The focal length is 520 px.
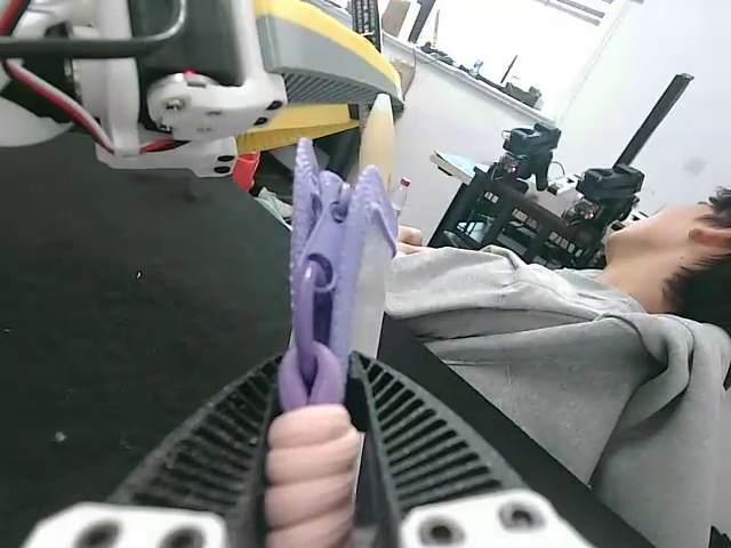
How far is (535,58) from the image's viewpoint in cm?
193.2

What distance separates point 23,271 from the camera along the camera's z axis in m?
0.428

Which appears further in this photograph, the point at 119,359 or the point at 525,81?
the point at 525,81

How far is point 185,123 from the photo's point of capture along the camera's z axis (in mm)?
142

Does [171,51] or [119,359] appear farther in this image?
[119,359]

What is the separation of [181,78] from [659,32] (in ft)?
6.465

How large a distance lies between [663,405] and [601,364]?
68mm

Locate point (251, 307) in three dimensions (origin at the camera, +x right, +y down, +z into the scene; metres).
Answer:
(-0.108, 0.041, 0.519)

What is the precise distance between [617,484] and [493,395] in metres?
0.153

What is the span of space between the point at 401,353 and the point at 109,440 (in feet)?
1.018

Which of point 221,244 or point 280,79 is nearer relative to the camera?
point 280,79

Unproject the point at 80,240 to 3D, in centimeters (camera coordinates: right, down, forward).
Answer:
(-26.6, -2.5, 49.5)

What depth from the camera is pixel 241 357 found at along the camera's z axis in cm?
45.0

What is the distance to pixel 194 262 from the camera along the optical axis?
1.793ft

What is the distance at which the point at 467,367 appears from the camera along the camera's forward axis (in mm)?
615

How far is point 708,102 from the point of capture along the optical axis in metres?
1.598

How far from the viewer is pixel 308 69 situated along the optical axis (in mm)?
151
